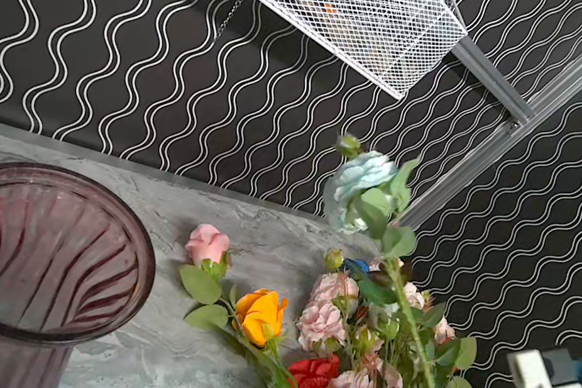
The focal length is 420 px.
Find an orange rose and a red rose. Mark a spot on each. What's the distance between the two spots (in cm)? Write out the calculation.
Orange rose: pixel (261, 306), depth ≈ 51.9 cm
Red rose: pixel (315, 371), depth ≈ 52.8 cm
Gap in the image plane ≈ 10.3 cm
Depth gap = 52.8 − 51.9 = 0.9 cm
Distance = √(gap in the image plane² + depth gap²) = √(10.3² + 0.9²) = 10.3 cm
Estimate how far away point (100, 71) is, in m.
0.503
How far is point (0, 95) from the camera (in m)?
0.476
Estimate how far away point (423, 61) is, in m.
0.477
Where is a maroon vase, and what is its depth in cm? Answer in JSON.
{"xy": [34, 246], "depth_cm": 23.0}
